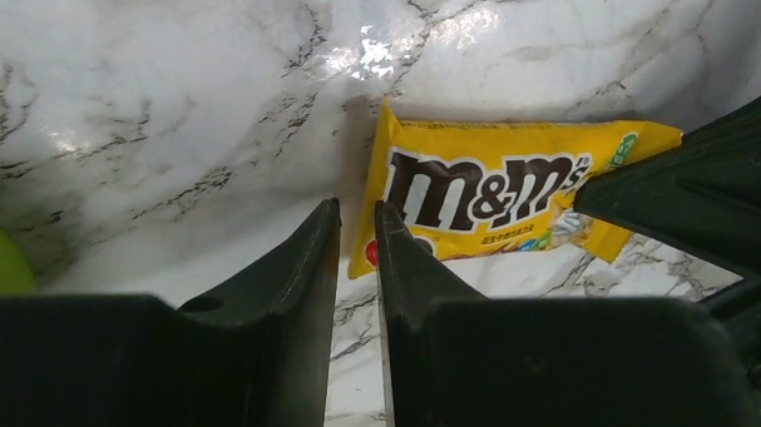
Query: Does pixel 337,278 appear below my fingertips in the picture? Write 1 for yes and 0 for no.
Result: 1
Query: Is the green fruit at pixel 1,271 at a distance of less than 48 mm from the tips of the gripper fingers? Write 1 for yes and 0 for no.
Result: 0
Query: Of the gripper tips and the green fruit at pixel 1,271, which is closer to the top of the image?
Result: the gripper tips
